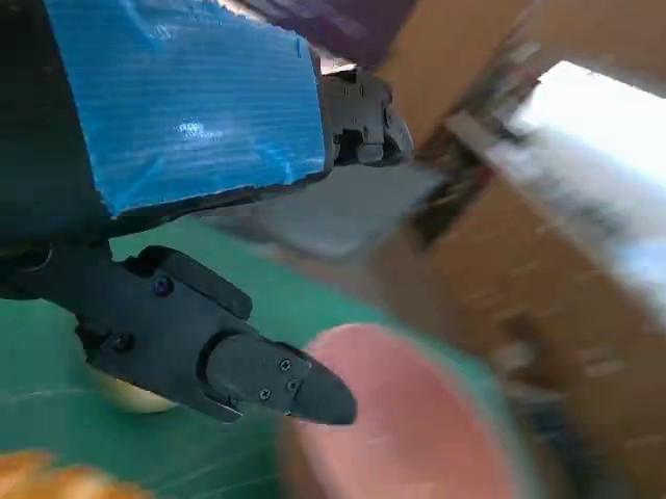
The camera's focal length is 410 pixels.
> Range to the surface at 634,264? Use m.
2.048
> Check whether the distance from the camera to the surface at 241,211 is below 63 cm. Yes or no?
no
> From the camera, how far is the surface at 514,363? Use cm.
206.3
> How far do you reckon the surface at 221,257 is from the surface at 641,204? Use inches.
95.0
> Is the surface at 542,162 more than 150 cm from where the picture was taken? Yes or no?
yes
